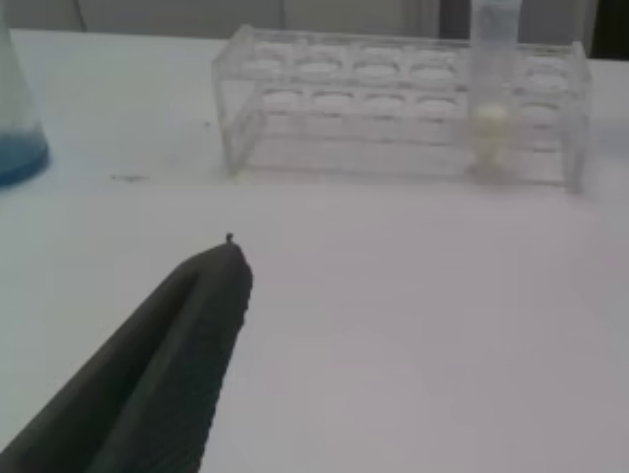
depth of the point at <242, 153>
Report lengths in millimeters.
Around 501 mm.

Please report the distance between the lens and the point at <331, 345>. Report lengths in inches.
14 in or so.

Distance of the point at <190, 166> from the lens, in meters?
About 0.51 m from the camera.

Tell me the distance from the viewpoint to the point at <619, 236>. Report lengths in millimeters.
Its depth is about 407 mm.

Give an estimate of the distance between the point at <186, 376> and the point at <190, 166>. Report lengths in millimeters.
Best guess: 419 mm.

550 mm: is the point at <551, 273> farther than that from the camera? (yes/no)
No.

